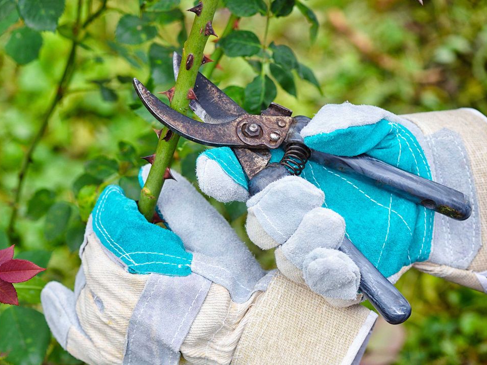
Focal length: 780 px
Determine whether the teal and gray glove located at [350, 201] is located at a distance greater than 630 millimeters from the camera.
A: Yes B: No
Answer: B
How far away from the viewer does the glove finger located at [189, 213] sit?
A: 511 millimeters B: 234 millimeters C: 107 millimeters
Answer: A
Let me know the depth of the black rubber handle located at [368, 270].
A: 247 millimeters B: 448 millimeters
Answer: B
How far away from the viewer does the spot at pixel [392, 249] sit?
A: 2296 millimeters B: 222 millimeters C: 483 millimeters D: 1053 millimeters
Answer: C
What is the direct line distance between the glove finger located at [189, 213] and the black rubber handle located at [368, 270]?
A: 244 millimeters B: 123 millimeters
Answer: B
